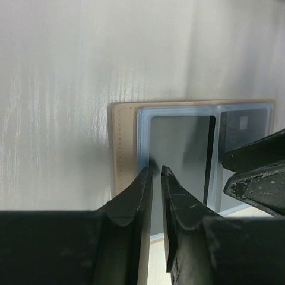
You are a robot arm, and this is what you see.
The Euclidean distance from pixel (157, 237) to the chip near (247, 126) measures 116 mm.
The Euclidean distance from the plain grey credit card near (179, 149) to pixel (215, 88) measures 57 mm.
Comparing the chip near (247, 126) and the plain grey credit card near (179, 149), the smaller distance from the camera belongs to the plain grey credit card.
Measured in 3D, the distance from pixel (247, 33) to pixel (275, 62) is 44 mm.
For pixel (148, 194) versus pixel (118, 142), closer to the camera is pixel (148, 194).
